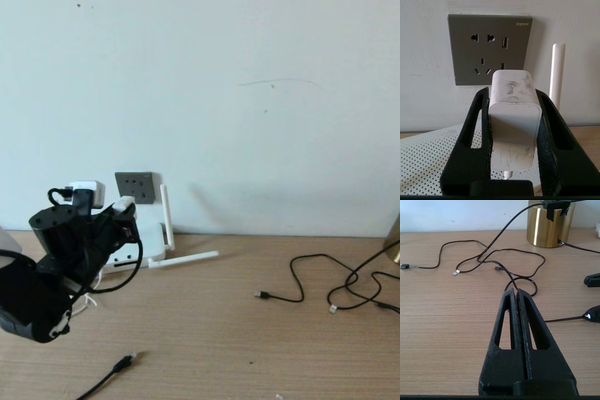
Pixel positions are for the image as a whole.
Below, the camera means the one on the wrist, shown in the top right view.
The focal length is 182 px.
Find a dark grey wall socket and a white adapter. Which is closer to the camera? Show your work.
Dark grey wall socket: at (489, 48), depth: about 20.9 cm
White adapter: at (514, 116), depth: about 9.7 cm
Compare the depths: 9.7 < 20.9
Answer: white adapter
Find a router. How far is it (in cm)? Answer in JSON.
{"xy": [415, 164], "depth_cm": 24.8}
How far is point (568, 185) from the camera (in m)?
0.06
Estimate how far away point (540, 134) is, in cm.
9.7
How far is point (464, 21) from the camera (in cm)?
18.8
